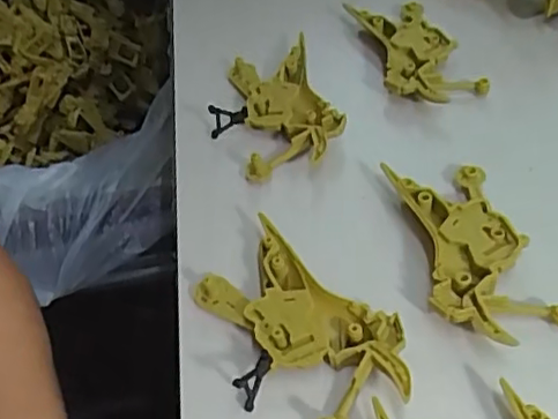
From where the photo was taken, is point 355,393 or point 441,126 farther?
point 441,126

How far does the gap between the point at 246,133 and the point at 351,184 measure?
0.214ft

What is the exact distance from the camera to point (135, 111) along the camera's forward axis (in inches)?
28.63

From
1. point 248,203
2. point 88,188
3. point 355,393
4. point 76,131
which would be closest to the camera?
point 355,393

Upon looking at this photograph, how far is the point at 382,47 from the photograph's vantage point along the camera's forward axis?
395 mm

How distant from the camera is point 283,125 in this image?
36.1 cm

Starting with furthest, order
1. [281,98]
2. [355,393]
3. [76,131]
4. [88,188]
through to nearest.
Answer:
[76,131] > [88,188] > [281,98] > [355,393]

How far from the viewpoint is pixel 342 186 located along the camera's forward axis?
0.35 metres

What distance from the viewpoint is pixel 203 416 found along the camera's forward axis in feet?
0.88

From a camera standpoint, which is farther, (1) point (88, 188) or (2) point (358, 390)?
(1) point (88, 188)

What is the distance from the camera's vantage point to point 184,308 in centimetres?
30.2

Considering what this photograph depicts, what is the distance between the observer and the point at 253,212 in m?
0.34

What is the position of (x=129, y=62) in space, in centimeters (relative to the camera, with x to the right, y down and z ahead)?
(-14.4, -14.1, 67.5)

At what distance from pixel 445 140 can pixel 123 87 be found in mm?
424

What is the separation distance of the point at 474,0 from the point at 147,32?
0.39 m

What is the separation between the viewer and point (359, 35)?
0.42 meters

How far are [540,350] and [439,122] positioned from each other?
14.2cm

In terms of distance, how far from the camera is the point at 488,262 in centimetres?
28.9

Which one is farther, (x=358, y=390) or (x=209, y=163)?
(x=209, y=163)

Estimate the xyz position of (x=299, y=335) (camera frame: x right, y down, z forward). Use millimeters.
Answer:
(8, 51, 279)

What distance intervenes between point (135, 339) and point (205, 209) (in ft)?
1.19

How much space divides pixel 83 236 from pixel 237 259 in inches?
8.37

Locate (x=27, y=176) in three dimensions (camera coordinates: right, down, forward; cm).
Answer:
(-18.2, -2.4, 50.5)
